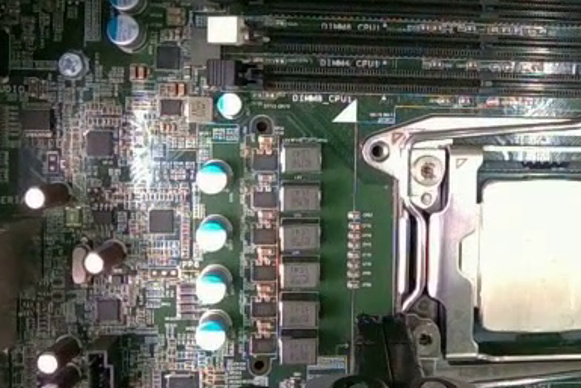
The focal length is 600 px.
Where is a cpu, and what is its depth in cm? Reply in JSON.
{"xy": [550, 257], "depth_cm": 16.6}
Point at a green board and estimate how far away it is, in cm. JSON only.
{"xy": [144, 163], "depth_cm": 16.3}
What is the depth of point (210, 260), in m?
0.17
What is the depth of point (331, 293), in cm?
16.9
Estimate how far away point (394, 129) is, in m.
0.17
